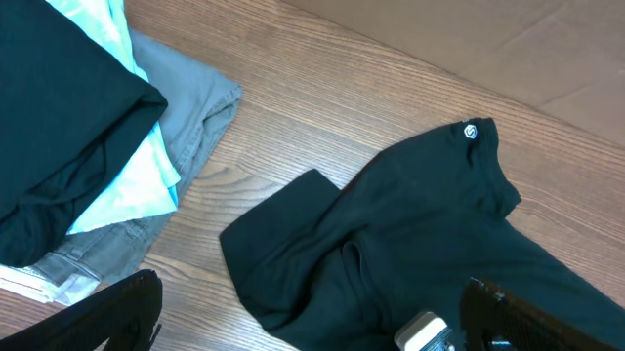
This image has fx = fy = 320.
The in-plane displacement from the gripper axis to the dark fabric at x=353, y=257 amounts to 4.8 centimetres right and 18.9 centimetres down.
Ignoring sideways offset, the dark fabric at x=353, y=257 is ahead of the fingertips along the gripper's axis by 23.4 centimetres.
